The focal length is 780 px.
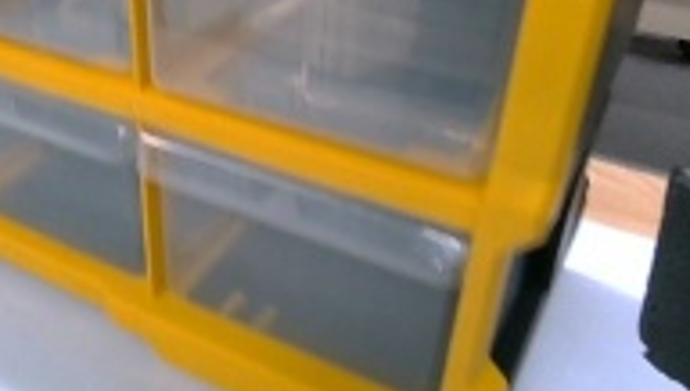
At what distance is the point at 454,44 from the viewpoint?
20.5 cm

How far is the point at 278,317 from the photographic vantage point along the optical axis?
11.37 inches

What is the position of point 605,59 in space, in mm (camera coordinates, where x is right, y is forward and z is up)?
(63, 205, 34)

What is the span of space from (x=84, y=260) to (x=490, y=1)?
209 millimetres

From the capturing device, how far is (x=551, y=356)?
34.3 cm

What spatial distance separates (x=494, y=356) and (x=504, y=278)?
43mm

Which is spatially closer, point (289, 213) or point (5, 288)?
point (289, 213)

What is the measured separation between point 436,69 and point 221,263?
120 millimetres

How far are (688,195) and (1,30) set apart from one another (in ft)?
0.842

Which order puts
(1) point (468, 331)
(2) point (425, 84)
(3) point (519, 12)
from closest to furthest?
(3) point (519, 12), (2) point (425, 84), (1) point (468, 331)

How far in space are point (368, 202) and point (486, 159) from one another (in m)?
0.038

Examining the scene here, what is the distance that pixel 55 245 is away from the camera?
0.330 meters

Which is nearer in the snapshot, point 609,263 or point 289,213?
point 289,213

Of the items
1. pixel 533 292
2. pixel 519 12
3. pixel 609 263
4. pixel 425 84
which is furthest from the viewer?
pixel 609 263

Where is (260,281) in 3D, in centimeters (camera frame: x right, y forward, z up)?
(-3.1, 28.4, -3.1)

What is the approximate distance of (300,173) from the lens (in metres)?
0.239

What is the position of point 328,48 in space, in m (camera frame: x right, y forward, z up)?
(-0.005, 0.221, 0.042)

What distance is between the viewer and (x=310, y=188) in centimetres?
24.2

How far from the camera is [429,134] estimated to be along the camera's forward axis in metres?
0.221

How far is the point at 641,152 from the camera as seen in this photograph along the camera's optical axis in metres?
1.805

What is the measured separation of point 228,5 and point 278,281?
0.102m

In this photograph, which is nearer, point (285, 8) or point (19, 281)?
point (285, 8)

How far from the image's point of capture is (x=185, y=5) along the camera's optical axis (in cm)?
23.5
